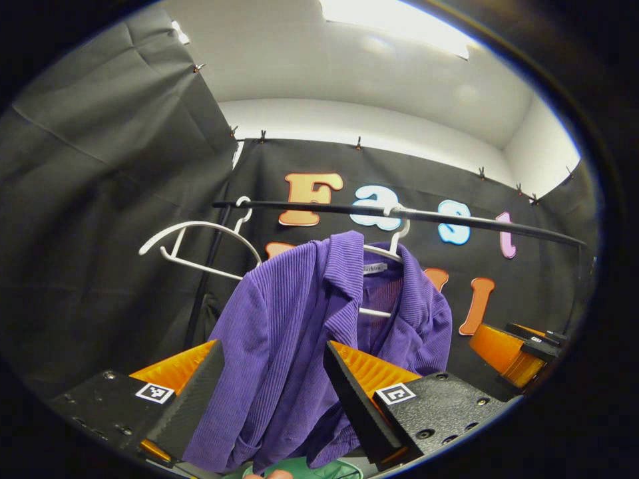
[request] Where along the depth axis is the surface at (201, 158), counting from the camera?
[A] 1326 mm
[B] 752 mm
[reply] B
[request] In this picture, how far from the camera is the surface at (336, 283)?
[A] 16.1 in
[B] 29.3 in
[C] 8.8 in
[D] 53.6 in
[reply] C
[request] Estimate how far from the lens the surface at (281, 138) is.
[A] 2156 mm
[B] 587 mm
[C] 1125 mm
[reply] C
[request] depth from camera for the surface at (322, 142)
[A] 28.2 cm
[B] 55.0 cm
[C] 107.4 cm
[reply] C
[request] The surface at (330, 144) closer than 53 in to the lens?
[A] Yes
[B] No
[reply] A
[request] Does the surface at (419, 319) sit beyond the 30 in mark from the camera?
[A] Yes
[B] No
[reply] B
